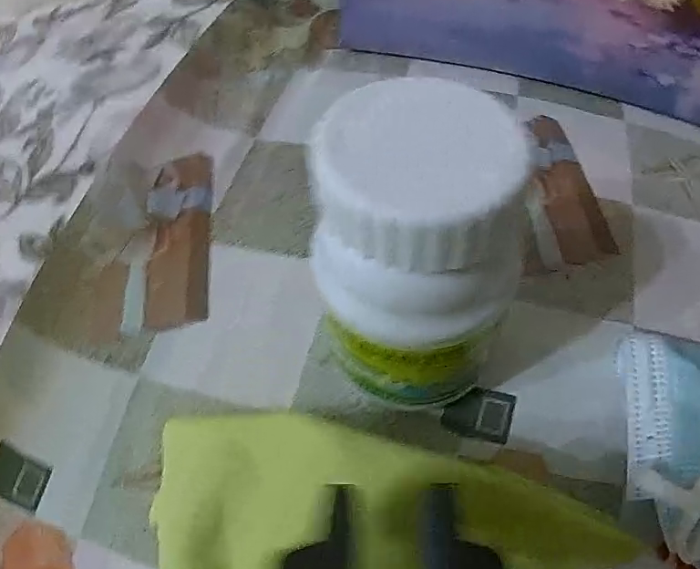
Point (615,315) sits 0.206 meters from the camera.
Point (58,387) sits 0.194 meters from the camera.
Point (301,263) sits 0.228 meters from the camera.
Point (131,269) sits 0.225 meters from the camera.
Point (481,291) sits 0.134 meters from the camera.
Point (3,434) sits 0.178 meters from the camera.
